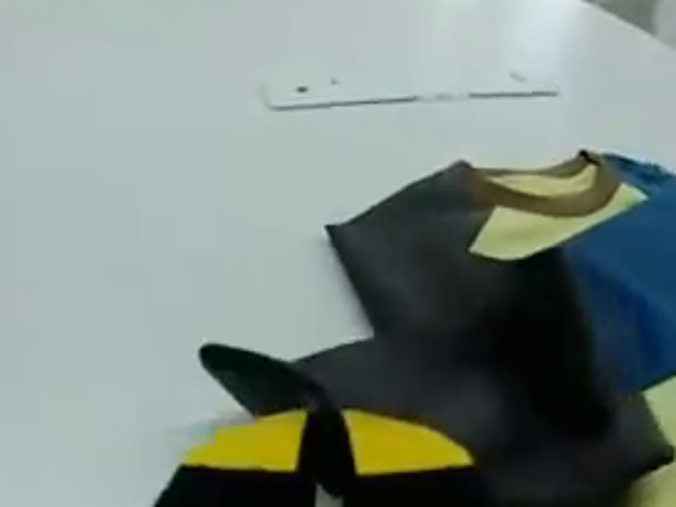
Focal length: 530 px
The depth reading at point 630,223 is 31.1 cm.
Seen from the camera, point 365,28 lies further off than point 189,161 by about 25.1 cm.
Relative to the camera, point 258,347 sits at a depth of 22.7 cm.
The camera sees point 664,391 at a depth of 21.2 cm.
